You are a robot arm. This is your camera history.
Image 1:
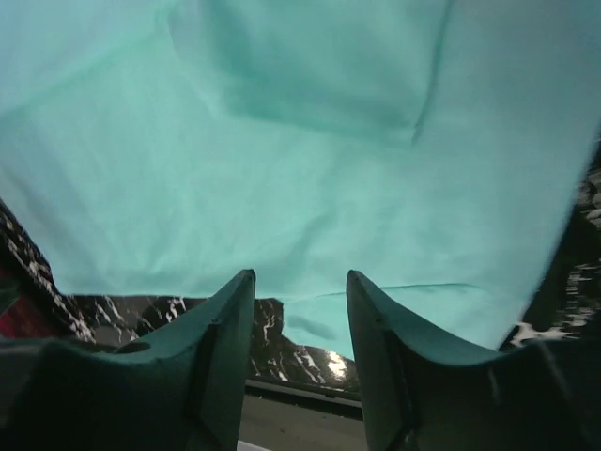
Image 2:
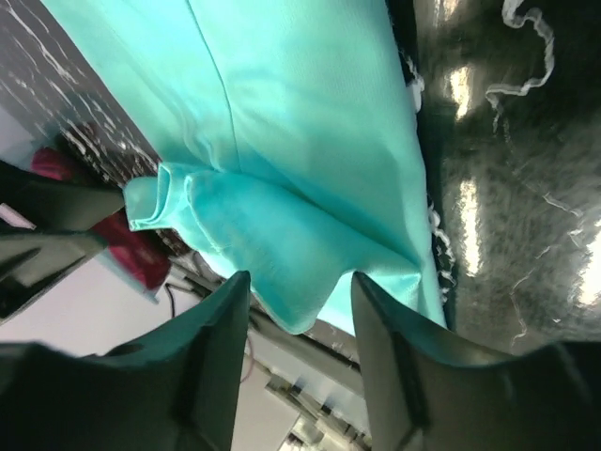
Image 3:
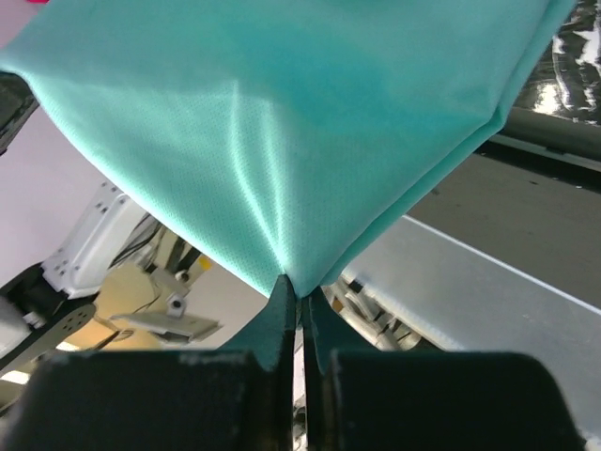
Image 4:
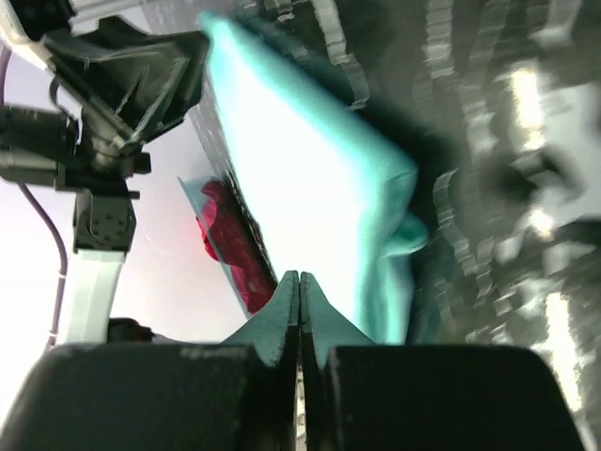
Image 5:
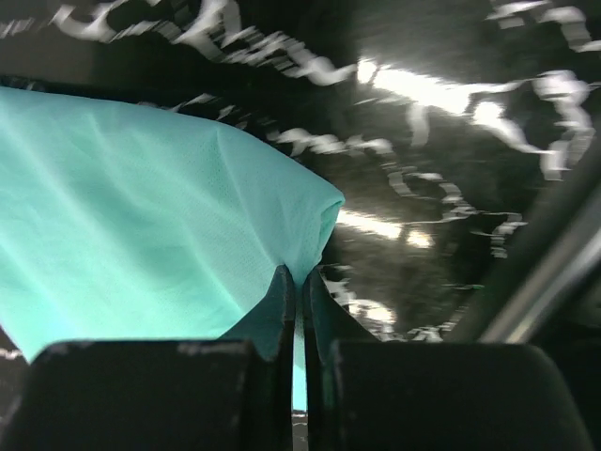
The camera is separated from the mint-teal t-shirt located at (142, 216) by nineteen centimetres.
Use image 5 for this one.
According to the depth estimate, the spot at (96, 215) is nineteen centimetres from the camera.
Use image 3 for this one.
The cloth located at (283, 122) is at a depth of fifteen centimetres.
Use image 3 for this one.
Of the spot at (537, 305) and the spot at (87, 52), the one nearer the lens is the spot at (87, 52).
